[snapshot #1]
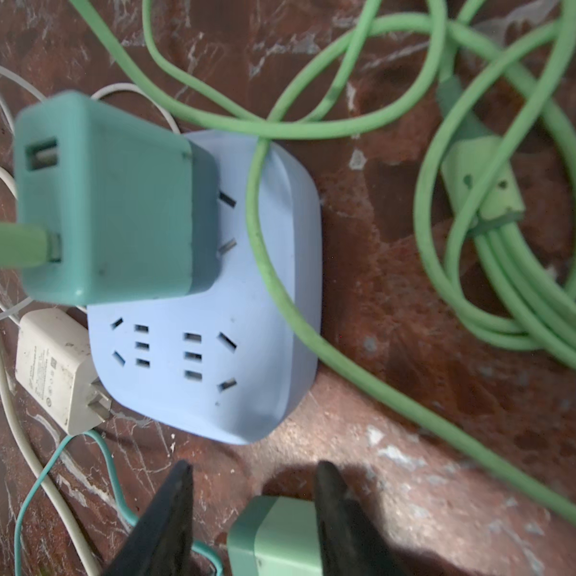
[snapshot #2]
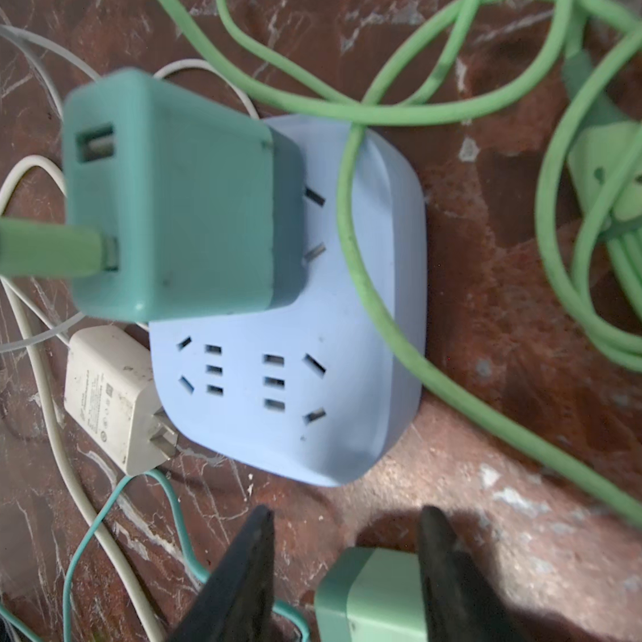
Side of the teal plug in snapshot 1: left.
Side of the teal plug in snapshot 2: left.
